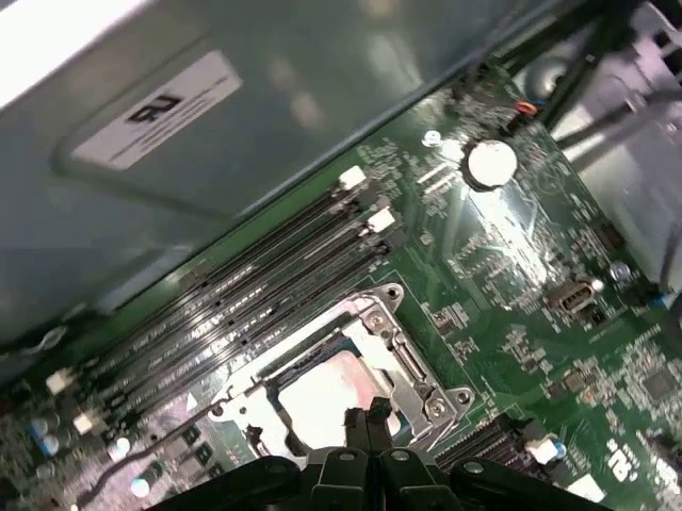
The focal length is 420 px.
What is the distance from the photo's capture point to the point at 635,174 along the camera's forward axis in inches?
7.77

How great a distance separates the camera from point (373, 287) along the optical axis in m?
0.185

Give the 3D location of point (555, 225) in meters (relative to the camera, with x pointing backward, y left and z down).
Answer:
(-0.185, -0.095, -0.016)

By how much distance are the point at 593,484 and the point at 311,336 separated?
0.142 meters

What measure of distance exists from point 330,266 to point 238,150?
0.263 feet

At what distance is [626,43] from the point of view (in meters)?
0.196

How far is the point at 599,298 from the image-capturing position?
185mm

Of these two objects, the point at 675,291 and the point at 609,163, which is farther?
the point at 609,163

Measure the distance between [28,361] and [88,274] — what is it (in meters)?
0.078

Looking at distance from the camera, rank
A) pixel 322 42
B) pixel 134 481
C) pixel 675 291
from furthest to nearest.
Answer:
pixel 134 481 > pixel 675 291 > pixel 322 42

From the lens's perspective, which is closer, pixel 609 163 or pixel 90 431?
pixel 90 431

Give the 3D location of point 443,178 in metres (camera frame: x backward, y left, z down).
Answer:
(-0.185, -0.046, -0.036)

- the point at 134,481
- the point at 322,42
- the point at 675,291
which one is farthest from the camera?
the point at 134,481

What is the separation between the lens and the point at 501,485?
92mm

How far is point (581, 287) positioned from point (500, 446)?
0.076 m

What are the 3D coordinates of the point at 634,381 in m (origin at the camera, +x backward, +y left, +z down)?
(-0.185, -0.131, 0.053)

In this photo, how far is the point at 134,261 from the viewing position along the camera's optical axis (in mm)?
157

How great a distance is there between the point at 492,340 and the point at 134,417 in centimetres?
16.3

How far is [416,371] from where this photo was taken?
181mm

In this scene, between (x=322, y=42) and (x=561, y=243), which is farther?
(x=561, y=243)

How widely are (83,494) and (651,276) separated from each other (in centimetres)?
27.9

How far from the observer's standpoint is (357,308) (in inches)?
7.26

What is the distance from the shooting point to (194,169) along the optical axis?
0.356ft
